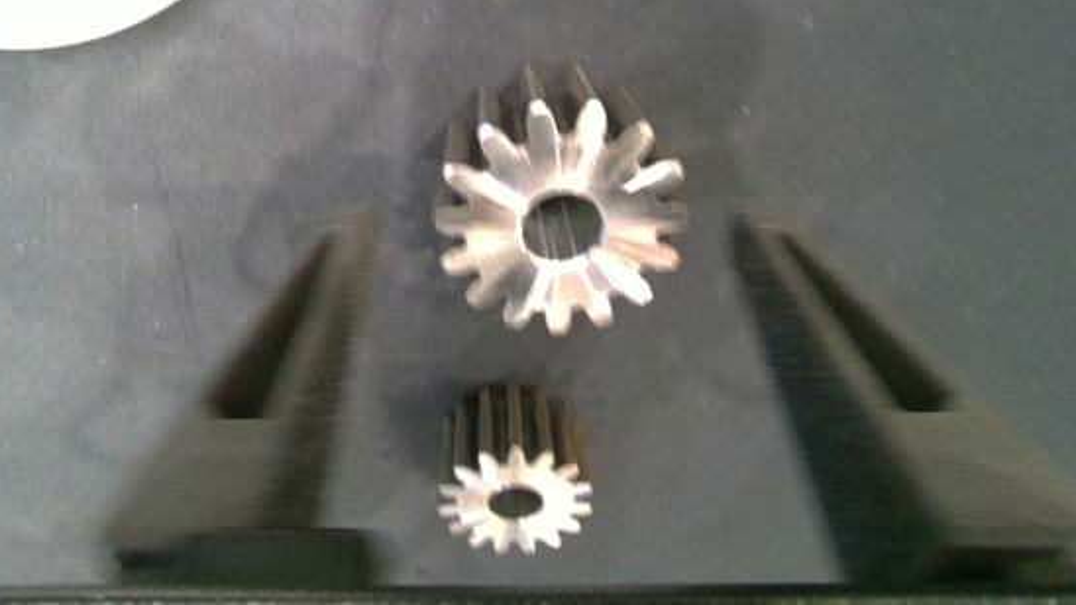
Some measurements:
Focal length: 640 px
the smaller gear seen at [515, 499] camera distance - 0.176 metres
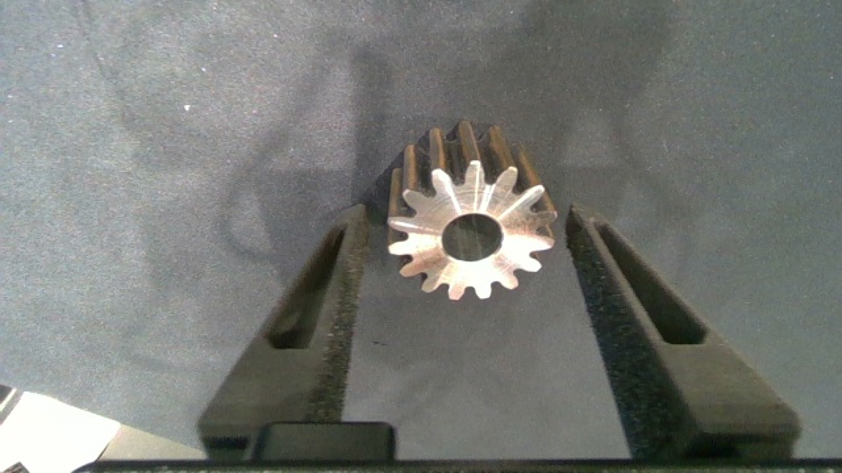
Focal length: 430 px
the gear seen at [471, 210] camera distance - 0.100 metres
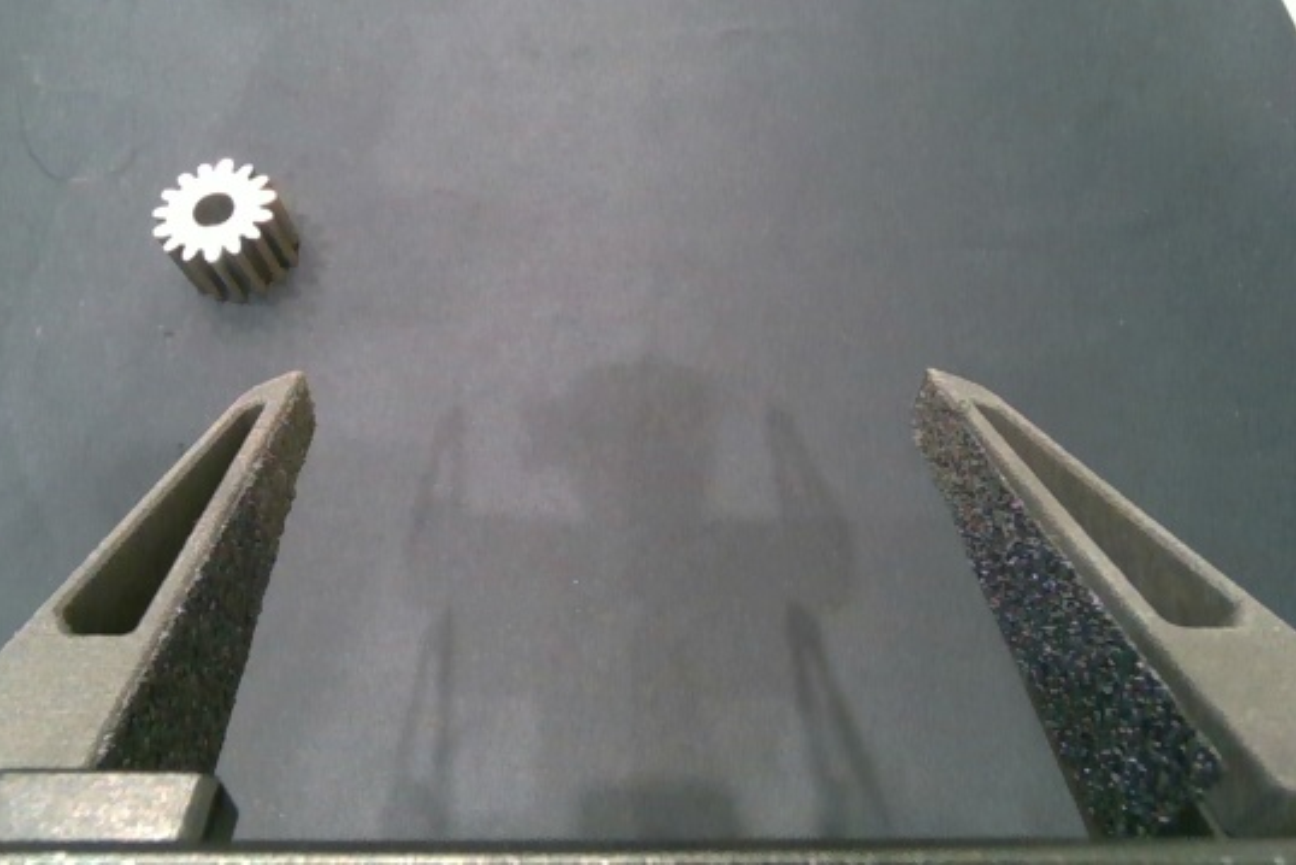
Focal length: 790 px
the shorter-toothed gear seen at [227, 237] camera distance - 0.257 metres
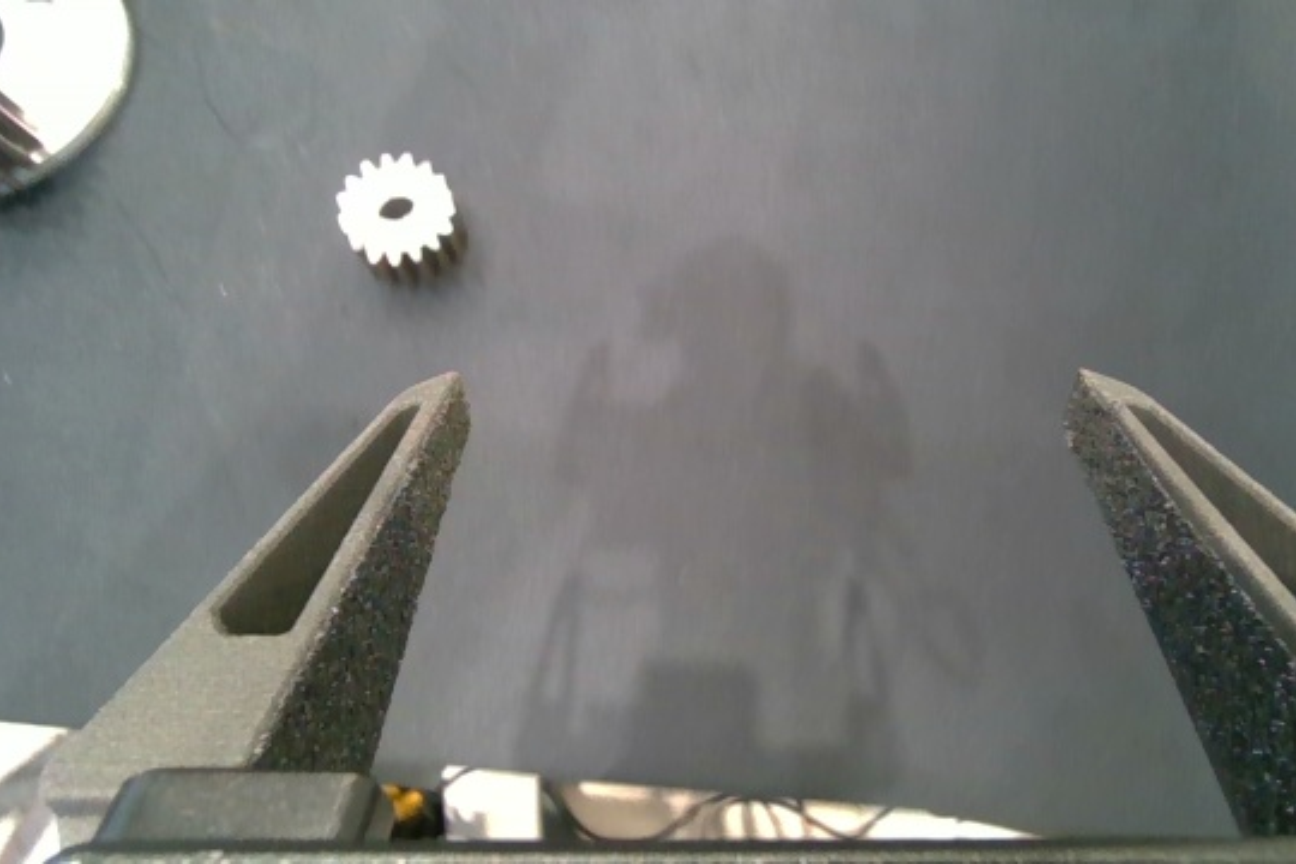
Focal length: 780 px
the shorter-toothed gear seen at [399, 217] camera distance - 0.297 metres
